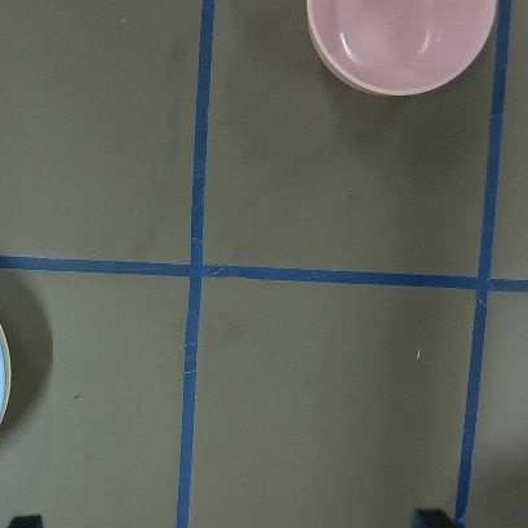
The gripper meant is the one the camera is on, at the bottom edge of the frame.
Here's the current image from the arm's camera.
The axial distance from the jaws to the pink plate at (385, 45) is 34.3 centimetres.
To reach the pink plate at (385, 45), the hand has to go right.
